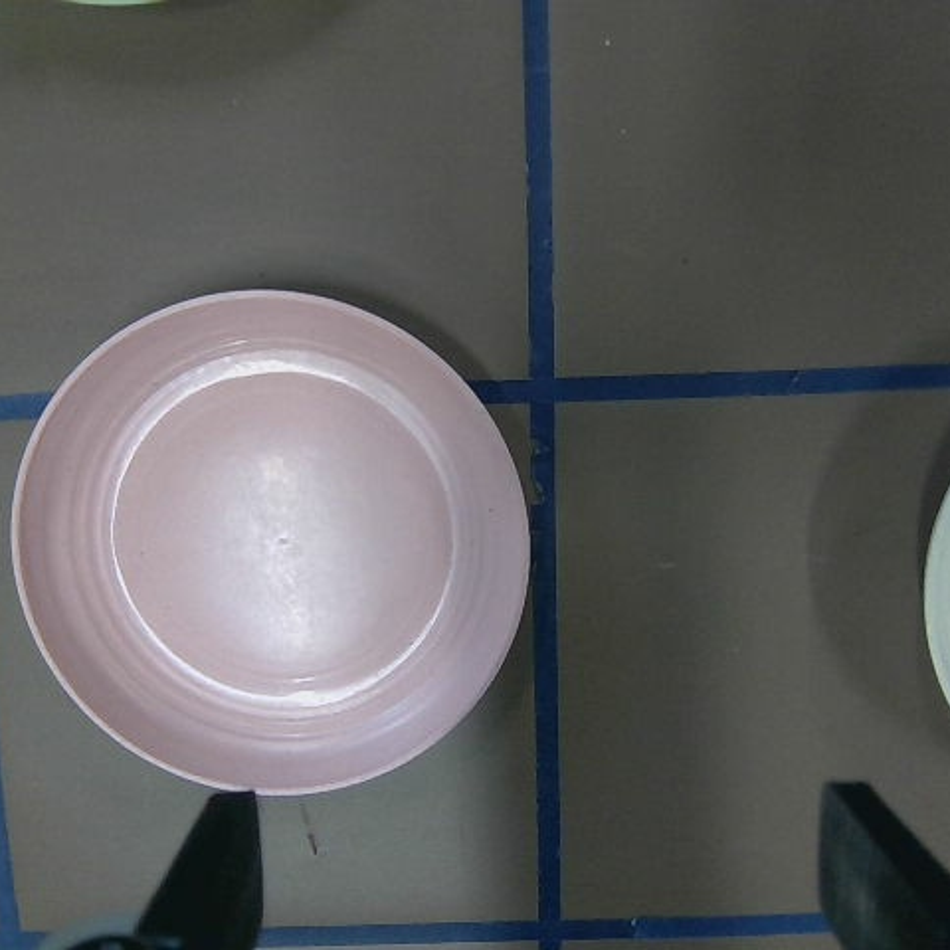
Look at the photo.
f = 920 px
The real-world width of the pink plate is close to 207 mm.
Measured from the camera, the pink plate is 381 mm away.
